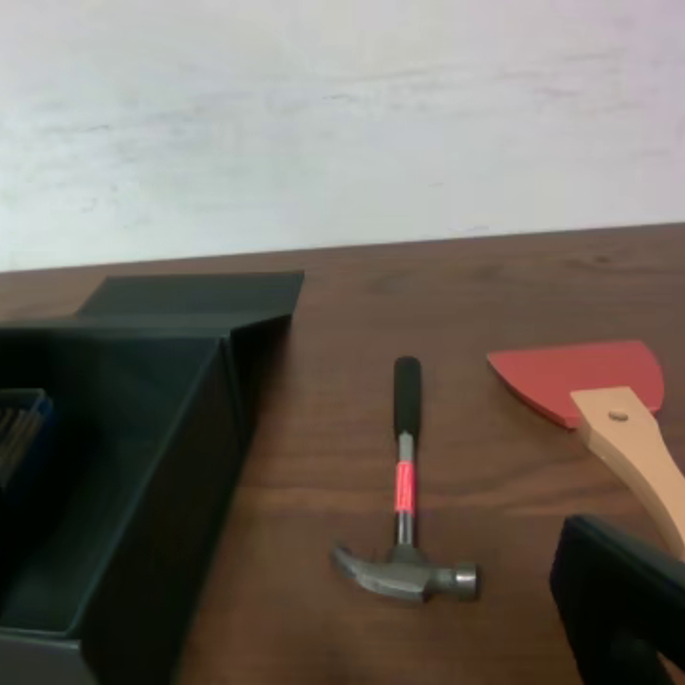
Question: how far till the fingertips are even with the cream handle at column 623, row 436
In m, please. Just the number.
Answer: 0.20

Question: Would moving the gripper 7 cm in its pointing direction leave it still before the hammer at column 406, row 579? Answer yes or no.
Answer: yes

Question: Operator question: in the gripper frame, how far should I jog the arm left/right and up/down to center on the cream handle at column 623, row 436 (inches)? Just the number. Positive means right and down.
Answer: 7, 4

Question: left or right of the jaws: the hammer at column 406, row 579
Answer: right

